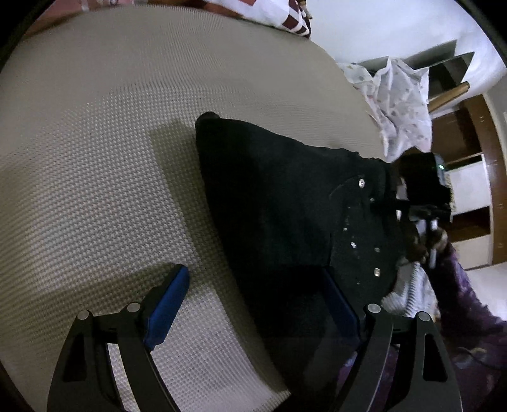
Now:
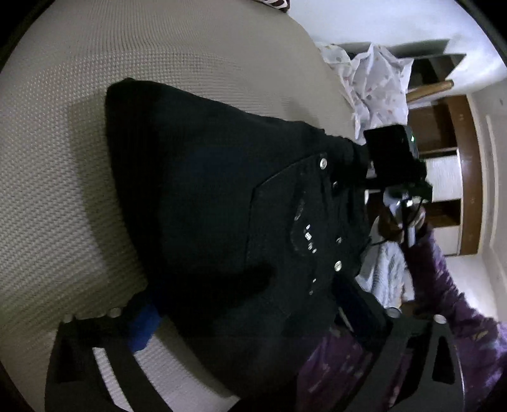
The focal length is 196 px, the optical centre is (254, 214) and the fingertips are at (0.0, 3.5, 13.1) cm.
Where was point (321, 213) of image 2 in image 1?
[362, 226]
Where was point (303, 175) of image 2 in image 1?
[347, 194]
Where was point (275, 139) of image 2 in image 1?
[328, 166]
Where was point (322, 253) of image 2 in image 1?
[364, 260]
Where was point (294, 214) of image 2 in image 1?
[343, 226]
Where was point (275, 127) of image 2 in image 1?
[327, 156]
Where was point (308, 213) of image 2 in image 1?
[352, 225]
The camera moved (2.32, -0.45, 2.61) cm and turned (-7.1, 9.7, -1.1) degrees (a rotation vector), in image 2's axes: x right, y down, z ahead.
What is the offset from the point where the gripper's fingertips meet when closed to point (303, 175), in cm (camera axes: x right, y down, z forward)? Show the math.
Same point in image 1: (347, 194)
Lens distortion: too large to triangulate
Depth by eye ≈ 15.5 cm
Right of the camera ≈ 4.0 cm
Down from the camera ≈ -3.2 cm
Offset = (right, down, depth) - fingertips = (4.0, -3.2, 15.5) - (0.0, 3.5, 13.1) = (4.0, -6.7, 2.4) cm
Would closing now pinch that exact spot? no
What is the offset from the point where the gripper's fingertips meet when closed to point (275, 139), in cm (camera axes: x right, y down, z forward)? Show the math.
Same point in image 1: (328, 166)
Lens distortion: too large to triangulate
Depth by eye ≈ 12.6 cm
Right of the camera ≈ 1.5 cm
Down from the camera ≈ -5.1 cm
Offset = (right, down, depth) - fingertips = (1.5, -5.1, 12.6) - (0.0, 3.5, 13.1) = (1.5, -8.6, -0.5) cm
Would closing now pinch that exact spot? no
